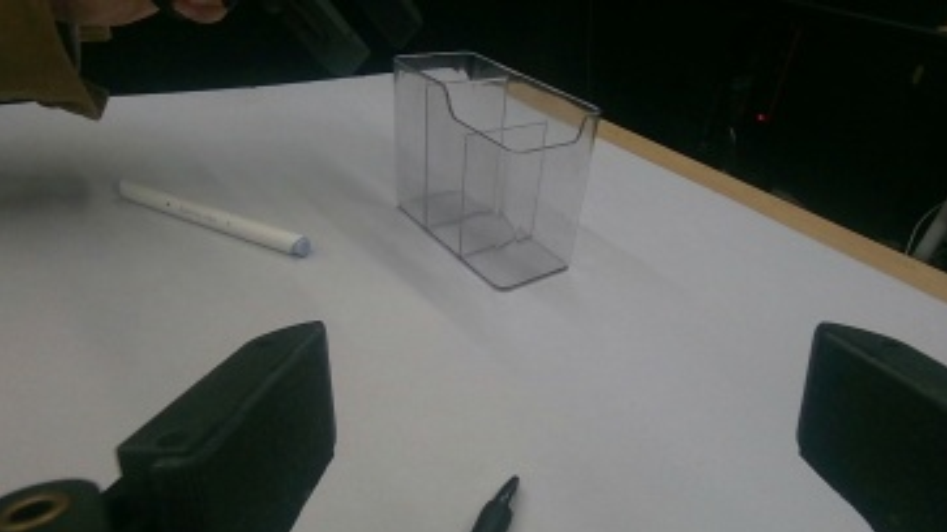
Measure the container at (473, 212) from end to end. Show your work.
Real size ≈ 14.4 cm
Endpoints: (496, 63), (496, 288)
Apparent size = 288 − 63 = 225 px
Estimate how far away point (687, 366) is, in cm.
30.1
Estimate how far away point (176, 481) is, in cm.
5.4
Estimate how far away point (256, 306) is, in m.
0.30
